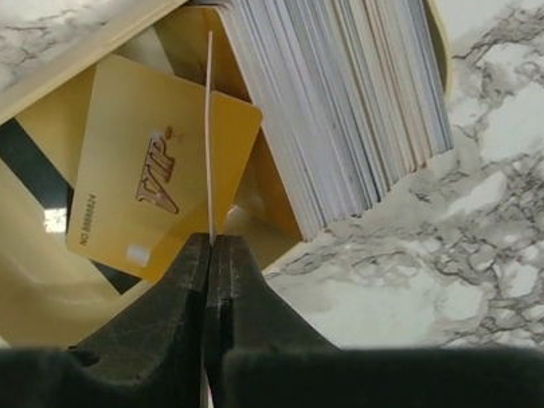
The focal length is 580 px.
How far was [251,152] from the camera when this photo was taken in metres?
0.182

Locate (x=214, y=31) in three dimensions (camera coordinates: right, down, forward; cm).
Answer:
(-1.7, -5.2, 17.2)

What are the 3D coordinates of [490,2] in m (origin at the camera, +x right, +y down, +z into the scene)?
(0.102, -0.095, 0.273)

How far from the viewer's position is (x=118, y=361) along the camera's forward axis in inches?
2.82

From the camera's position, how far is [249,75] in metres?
0.173

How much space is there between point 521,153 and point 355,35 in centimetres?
17.0

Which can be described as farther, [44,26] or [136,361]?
[44,26]

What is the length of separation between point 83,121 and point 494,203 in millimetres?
220

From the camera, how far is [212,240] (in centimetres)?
14.0

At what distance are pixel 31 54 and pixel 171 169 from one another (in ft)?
0.215

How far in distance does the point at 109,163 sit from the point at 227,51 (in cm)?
5.7

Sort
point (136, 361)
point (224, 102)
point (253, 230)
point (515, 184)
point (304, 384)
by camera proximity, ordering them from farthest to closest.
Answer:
point (515, 184) > point (253, 230) > point (224, 102) > point (136, 361) > point (304, 384)

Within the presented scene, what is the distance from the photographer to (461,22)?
26.9 centimetres

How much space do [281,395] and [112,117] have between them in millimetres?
167

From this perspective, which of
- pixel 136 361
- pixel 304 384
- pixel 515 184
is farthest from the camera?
pixel 515 184

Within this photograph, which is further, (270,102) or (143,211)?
(143,211)

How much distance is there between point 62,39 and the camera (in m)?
0.199

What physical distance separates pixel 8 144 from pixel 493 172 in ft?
0.777

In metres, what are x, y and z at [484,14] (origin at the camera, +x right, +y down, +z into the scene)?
(0.099, -0.090, 0.273)

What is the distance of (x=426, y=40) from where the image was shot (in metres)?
0.196

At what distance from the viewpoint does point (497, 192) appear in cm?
31.7

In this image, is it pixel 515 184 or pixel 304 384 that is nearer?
pixel 304 384

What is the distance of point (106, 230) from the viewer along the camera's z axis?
204 millimetres
